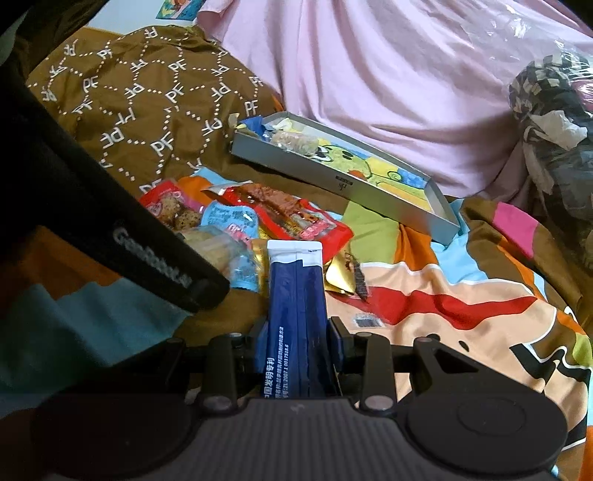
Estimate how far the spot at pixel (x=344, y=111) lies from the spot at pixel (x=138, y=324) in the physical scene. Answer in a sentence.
Between the spot at pixel (x=138, y=324) and the spot at pixel (x=344, y=111), the distance is 21.7 inches.
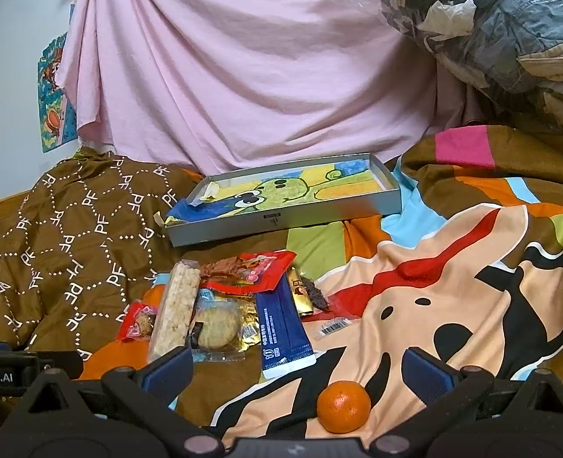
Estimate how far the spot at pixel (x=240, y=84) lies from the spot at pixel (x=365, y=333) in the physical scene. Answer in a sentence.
Between the spot at pixel (x=365, y=333) and the spot at pixel (x=240, y=84), the distance is 23.2 inches.
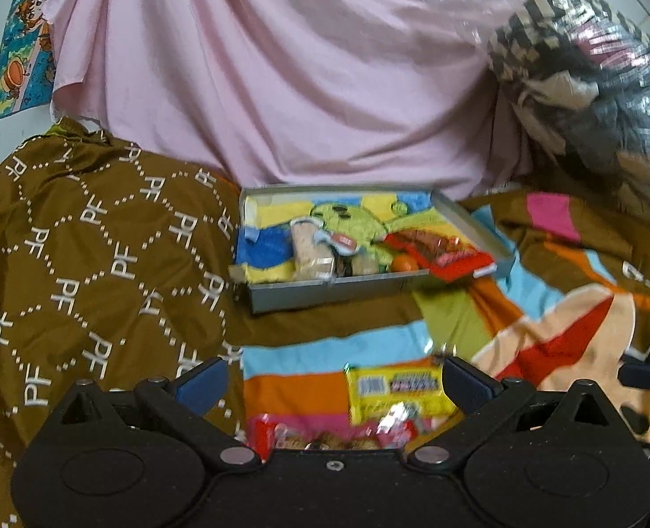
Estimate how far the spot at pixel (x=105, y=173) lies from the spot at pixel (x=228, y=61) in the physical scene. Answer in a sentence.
Between the spot at pixel (x=228, y=61) and the spot at pixel (x=105, y=173), the distance is 11.2 inches.
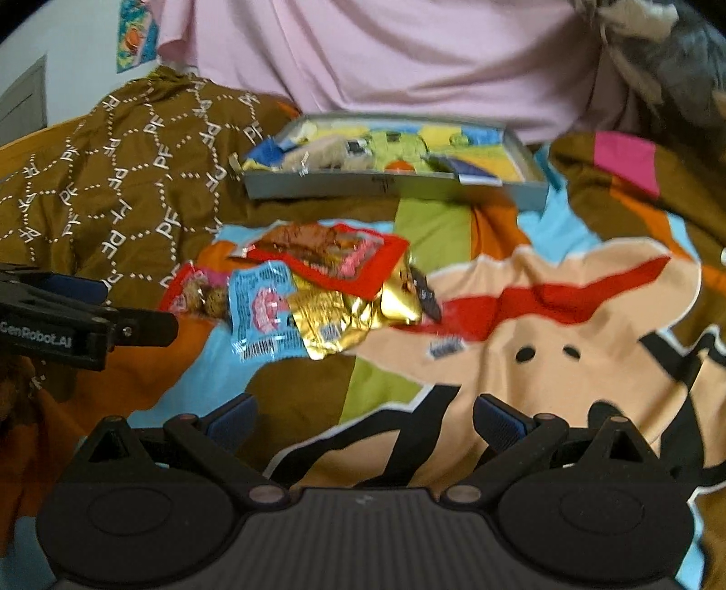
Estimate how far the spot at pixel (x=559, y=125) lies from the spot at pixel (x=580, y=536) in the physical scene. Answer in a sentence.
Between the spot at pixel (x=580, y=536) and the spot at pixel (x=559, y=125), the distance is 23.5 inches.
